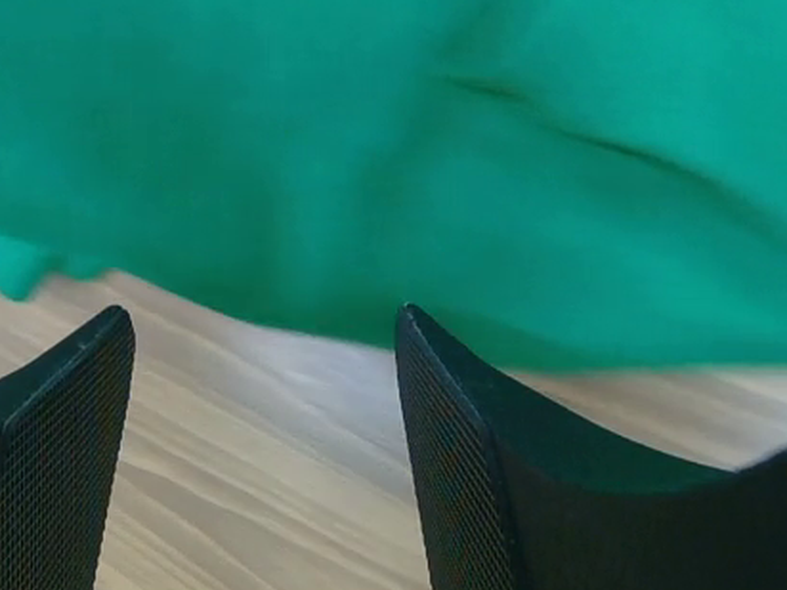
1. How far forward along the gripper's axis does the green fabric at (516,48) sit relative to the gripper's fingertips? Round it.
7 centimeters
2. Is the green fabric at (516,48) left or right of the gripper, and by how much? Round it.
right 6 centimeters
